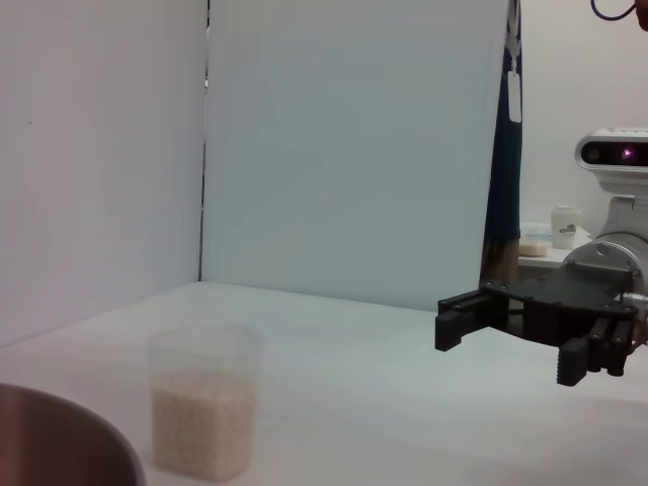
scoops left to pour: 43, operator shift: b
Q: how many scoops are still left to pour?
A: 43 scoops
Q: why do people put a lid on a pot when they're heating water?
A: it keeps the heat in so the water boils faster.
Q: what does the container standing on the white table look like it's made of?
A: it looks like it's made of clear plastic.
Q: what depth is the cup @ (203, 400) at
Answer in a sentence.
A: It's about 13.9 inches away.
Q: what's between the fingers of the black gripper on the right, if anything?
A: there's nothing between its fingers.
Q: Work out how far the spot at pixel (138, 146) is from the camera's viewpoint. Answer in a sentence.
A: It's about 28.9 inches away.
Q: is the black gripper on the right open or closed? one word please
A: open
